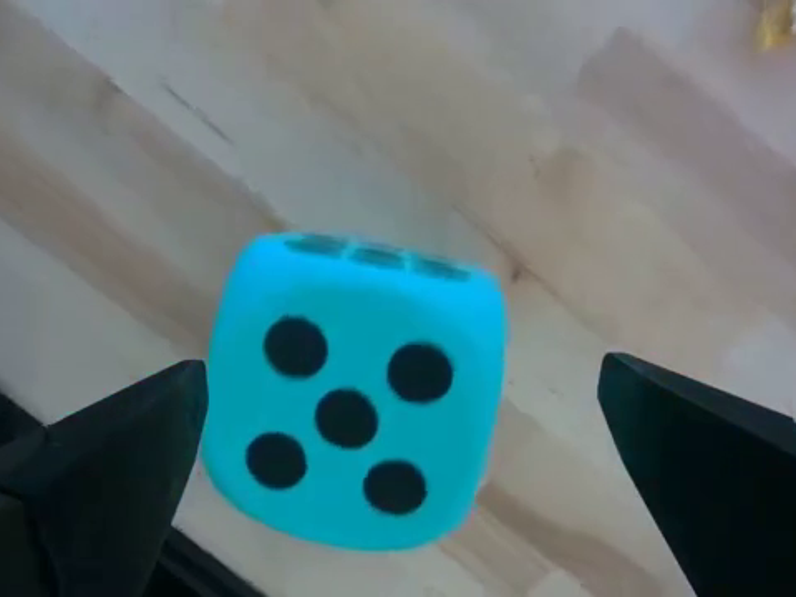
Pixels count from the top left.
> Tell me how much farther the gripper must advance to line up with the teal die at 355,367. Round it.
3 cm
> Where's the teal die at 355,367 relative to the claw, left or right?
left
